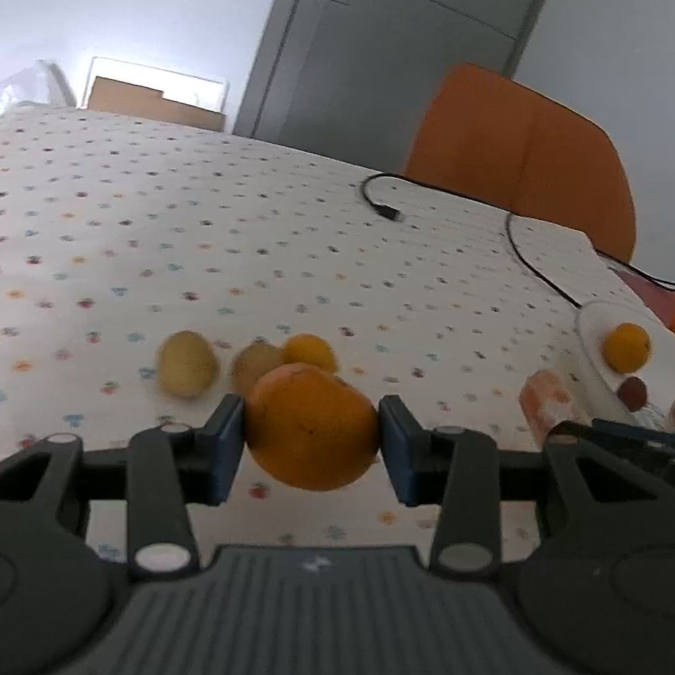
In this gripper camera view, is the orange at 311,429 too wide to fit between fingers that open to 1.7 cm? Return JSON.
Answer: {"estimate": true}
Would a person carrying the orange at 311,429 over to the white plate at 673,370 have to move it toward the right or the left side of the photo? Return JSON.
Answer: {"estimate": "right"}
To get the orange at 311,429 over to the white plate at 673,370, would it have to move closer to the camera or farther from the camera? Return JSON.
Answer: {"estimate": "farther"}
